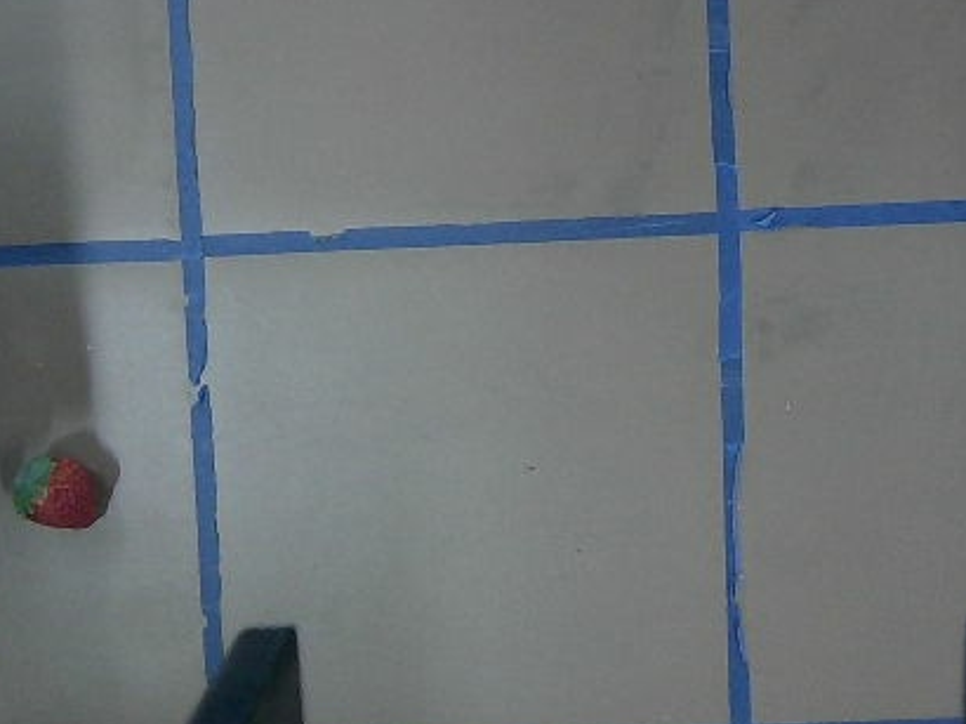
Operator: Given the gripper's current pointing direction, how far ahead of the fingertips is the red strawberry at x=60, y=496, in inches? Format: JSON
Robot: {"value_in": 12.0}
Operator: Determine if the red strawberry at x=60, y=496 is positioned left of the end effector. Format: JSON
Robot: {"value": true}
